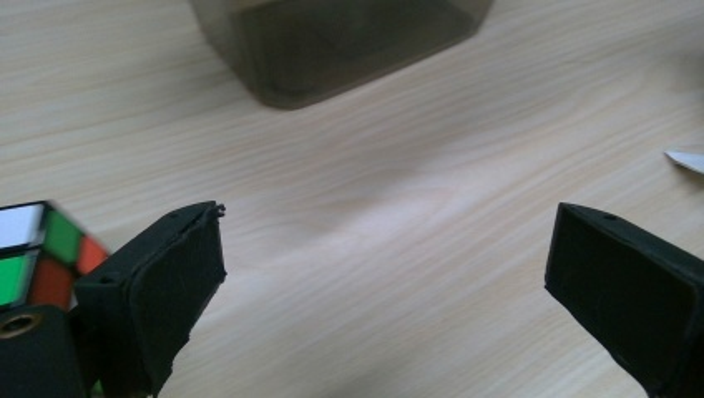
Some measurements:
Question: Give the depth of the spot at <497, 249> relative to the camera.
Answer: 7.1 in.

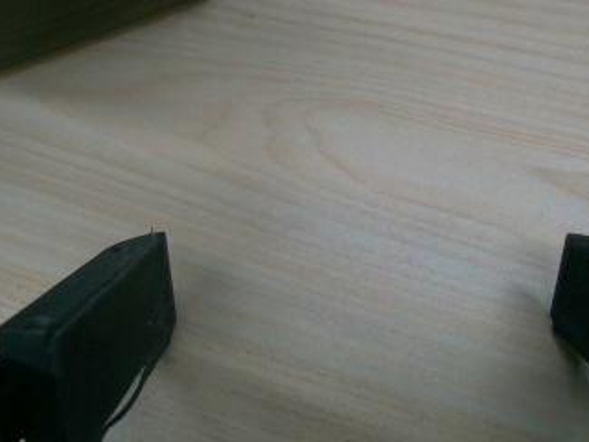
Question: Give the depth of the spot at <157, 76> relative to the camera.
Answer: 5.5 in.

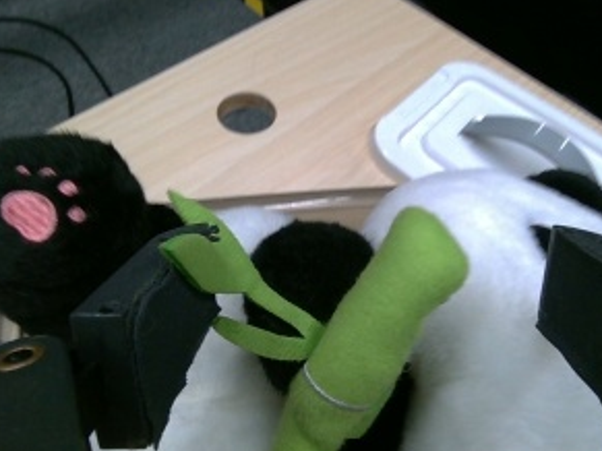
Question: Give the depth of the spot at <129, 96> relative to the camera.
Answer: 15.4 in.

